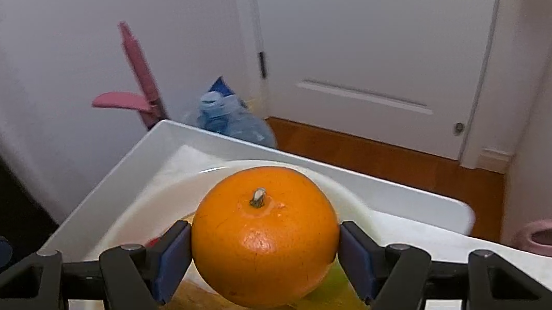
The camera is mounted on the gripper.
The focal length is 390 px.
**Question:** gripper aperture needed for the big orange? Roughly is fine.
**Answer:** 51mm

